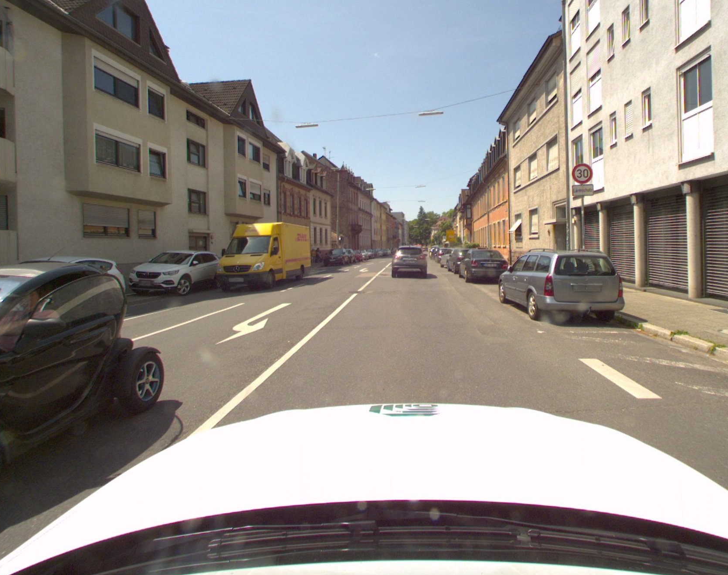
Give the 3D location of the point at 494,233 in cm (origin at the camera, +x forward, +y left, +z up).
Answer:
(3580, -1147, 465)

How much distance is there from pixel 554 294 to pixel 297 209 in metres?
35.5

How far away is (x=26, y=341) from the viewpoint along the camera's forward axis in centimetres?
358

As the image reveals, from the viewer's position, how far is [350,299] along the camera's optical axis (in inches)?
486

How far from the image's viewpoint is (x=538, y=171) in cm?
2082

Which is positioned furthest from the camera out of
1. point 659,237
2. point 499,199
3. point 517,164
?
point 499,199

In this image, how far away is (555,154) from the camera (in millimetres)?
18393

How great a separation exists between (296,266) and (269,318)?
35.6 ft

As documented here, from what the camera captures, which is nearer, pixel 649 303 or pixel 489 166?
pixel 649 303

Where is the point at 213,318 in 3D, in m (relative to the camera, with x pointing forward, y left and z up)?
(9.97, 3.37, -0.65)

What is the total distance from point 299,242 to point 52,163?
9602 mm

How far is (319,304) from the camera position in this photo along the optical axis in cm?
1148

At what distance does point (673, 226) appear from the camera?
1036cm

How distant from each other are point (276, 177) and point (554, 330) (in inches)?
1256

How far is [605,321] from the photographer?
8.30 meters

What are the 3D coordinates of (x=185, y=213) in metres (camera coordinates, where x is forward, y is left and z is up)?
(23.27, 9.51, 3.99)

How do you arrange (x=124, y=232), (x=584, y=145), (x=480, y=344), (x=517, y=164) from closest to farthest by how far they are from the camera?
(x=480, y=344) → (x=584, y=145) → (x=124, y=232) → (x=517, y=164)

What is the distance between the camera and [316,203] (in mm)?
47635

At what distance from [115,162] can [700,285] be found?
20395 mm

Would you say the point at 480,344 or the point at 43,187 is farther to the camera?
the point at 43,187

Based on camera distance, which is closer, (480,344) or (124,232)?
(480,344)

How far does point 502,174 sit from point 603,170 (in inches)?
701

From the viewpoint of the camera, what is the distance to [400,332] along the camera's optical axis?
7551mm
